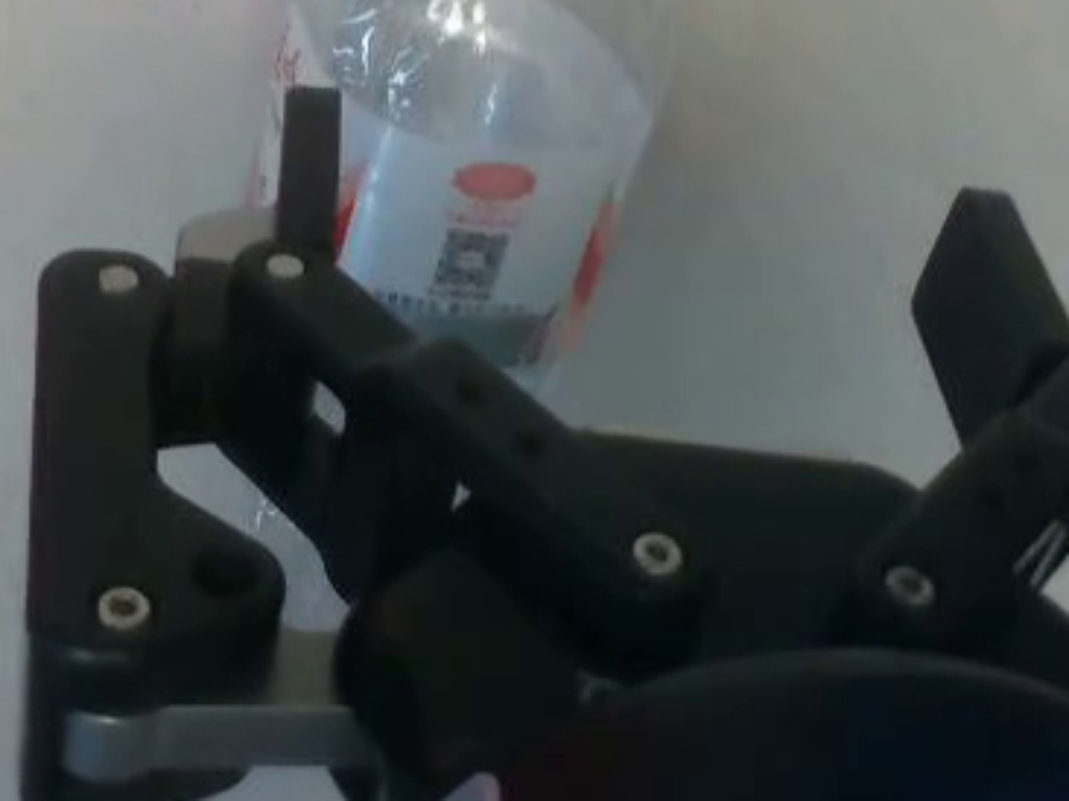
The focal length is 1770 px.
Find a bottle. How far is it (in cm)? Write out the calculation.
Location: (483, 80)
Edges: (291, 16), (661, 37)
Span in pixels = √((661 − 291)² + (37 − 16)²) = 371 px
Actual span ≈ 6.3 cm
Depth = focal length × actual span / span in pixels = 1770 × 6.3 / 371 = 30.1 cm
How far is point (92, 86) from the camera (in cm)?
34.3
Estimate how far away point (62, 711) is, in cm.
14.2
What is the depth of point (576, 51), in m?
0.28
